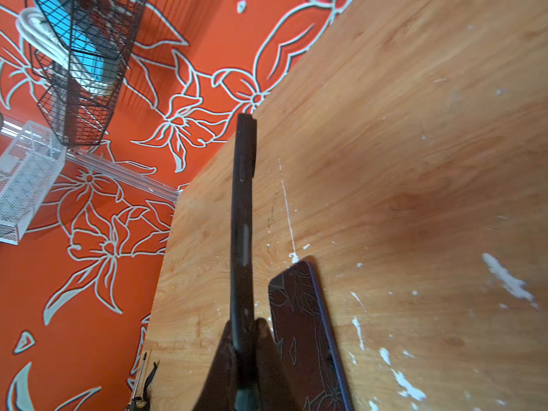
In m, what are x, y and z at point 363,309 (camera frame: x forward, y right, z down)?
(0.210, 0.075, 0.083)

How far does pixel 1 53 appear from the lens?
1.396 feet

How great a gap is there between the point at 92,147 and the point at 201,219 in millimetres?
447

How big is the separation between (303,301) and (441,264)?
123 millimetres

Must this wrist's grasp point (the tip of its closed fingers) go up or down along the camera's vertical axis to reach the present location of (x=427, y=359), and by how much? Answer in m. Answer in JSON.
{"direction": "down", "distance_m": 0.047}

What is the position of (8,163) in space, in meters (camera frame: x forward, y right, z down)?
(0.451, -0.606, -0.090)

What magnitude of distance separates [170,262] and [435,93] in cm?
66.4

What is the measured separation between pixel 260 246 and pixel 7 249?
665mm

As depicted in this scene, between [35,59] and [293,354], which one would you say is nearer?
[293,354]

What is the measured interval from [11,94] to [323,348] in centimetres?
86.1

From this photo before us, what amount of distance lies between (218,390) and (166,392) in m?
0.489

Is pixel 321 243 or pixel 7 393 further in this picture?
pixel 7 393

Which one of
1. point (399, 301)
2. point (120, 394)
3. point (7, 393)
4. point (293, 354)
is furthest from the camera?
point (120, 394)

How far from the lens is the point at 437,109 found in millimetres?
221

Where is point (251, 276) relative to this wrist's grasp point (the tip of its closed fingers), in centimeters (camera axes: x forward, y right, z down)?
(0.0, 0.3, -2.1)

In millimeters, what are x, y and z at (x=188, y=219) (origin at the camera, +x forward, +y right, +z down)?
(652, -255, 39)

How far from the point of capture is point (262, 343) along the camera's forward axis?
0.078 m

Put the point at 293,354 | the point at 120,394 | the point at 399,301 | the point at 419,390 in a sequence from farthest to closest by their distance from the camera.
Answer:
the point at 120,394 → the point at 293,354 → the point at 399,301 → the point at 419,390

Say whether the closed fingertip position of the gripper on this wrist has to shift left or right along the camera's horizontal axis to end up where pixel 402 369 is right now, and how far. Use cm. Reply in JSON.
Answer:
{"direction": "right", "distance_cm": 10.2}

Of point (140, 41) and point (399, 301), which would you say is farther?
point (140, 41)

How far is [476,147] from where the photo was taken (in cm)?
19.0

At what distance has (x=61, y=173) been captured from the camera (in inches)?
24.94

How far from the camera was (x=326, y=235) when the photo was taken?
26.5 centimetres

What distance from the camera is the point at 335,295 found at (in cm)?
23.3

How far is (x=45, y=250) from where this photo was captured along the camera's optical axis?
55.3cm

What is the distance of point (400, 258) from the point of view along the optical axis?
0.663 ft

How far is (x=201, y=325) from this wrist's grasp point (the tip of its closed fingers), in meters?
0.359
